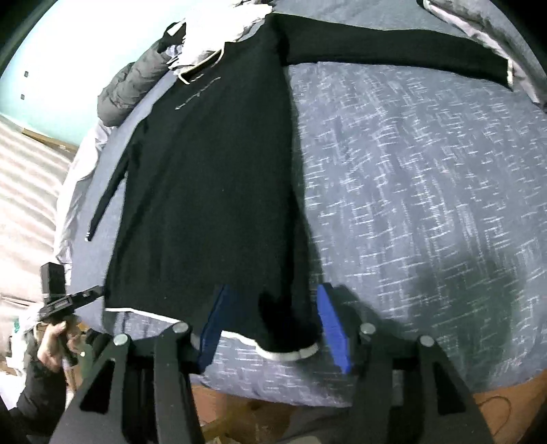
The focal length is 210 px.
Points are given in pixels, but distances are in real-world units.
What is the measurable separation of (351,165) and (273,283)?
10.7 cm

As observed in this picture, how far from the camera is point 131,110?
786 mm

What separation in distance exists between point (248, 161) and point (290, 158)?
44mm

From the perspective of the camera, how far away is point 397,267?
0.109 meters

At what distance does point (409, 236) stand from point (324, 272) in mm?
62

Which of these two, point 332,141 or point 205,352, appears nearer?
point 205,352

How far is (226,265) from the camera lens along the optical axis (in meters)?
0.179

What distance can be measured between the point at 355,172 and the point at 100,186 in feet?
3.157

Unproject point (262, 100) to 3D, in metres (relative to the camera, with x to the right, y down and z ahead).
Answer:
(-0.013, -0.166, 0.221)

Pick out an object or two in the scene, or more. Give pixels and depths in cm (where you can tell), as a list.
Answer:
- dark grey padded jacket (130,89): 67.4 cm
- wooden floor (239,410)
- black long-sleeved sweater (212,191): 21.5 cm

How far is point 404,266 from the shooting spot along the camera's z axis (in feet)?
0.348

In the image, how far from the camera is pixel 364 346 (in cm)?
6.6

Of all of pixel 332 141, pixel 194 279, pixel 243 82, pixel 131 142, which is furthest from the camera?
pixel 131 142

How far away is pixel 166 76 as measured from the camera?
650mm

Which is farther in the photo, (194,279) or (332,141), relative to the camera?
(194,279)

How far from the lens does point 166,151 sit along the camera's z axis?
322mm

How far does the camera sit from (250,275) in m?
0.161

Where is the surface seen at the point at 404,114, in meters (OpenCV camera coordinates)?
(0.112, -0.102, 0.130)
